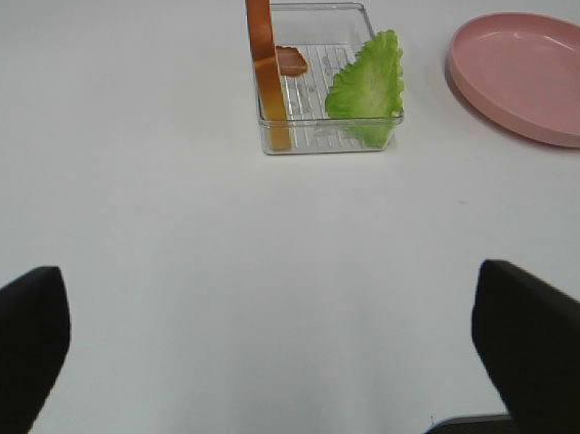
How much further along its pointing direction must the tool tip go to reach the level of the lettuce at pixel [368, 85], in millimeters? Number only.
402
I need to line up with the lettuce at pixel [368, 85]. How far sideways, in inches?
right: 4.1
